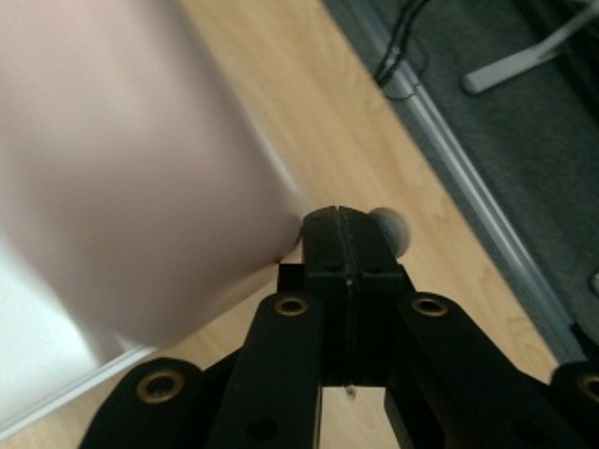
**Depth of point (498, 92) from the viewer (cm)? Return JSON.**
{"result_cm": 135.5}

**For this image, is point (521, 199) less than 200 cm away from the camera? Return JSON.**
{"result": true}

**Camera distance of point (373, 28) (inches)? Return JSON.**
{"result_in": 49.8}

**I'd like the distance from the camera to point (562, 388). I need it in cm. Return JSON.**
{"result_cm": 5.8}

